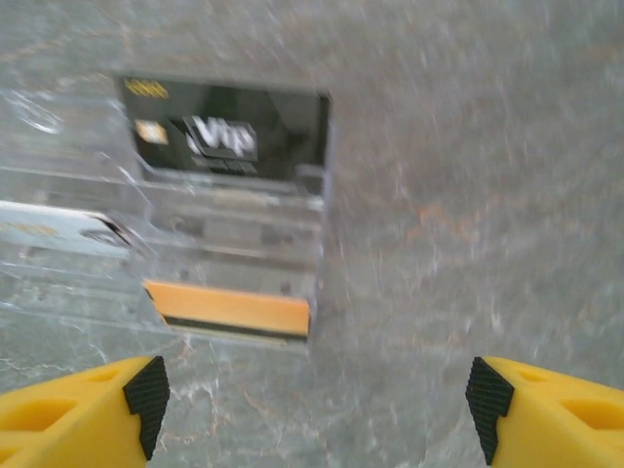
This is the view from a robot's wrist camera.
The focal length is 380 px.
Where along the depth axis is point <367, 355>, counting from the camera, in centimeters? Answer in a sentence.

The estimated depth of point <367, 355> from the camera is 23.5 cm.

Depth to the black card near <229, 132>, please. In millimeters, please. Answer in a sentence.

The camera is separated from the black card near <229, 132> by 164 mm.

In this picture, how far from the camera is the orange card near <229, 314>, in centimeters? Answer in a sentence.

The orange card near <229, 314> is at a depth of 21.2 cm.

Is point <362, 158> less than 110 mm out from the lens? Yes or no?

No.

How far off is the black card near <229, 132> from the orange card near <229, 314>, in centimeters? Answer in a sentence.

The distance from the orange card near <229, 314> to the black card near <229, 132> is 10.2 cm.

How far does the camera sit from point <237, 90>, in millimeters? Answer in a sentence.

Relative to the camera, point <237, 90> sits at a depth of 153 mm.

